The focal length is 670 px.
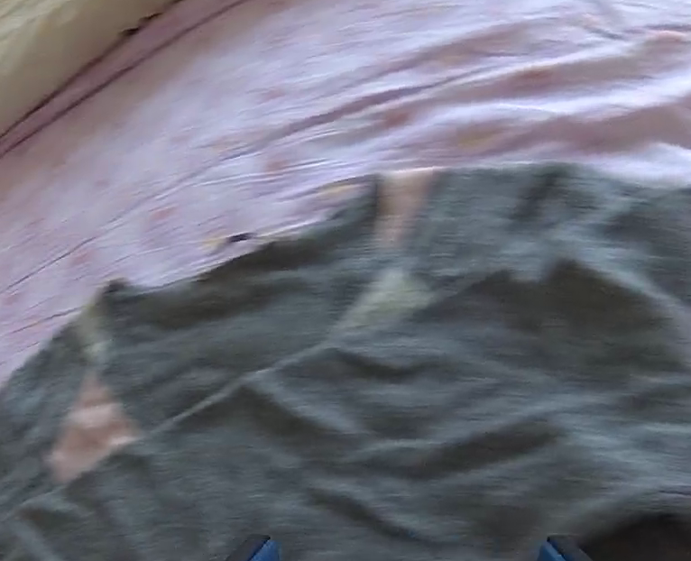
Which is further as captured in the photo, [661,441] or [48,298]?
[48,298]

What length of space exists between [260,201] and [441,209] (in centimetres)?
11.9

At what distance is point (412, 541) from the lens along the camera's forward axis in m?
0.213

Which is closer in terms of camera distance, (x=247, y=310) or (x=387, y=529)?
(x=387, y=529)

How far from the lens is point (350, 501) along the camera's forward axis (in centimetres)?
23.1

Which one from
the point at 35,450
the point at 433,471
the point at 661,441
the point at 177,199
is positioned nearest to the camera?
the point at 661,441

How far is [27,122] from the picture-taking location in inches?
25.81

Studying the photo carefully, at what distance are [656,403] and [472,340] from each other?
75 mm

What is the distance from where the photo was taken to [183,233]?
0.395 metres

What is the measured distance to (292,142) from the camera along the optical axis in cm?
39.9

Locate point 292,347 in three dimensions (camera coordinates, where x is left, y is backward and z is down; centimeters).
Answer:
(2.3, -29.2, 2.9)

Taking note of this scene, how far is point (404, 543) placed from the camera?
214mm

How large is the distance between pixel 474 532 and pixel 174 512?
0.427ft

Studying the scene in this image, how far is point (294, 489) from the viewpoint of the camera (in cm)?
24.5

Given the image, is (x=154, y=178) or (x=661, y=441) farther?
(x=154, y=178)

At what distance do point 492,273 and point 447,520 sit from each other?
10.3 cm

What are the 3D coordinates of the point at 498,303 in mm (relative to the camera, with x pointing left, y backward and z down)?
(-59, -257, 8)

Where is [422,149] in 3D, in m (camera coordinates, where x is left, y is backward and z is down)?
(-0.039, -0.344, -0.069)

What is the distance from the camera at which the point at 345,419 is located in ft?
0.830

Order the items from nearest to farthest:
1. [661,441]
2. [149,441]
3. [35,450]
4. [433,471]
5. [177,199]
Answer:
[661,441] → [433,471] → [149,441] → [35,450] → [177,199]

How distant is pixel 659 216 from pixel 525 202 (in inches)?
2.44

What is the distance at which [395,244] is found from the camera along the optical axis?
11.95 inches

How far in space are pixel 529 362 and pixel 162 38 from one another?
527 millimetres
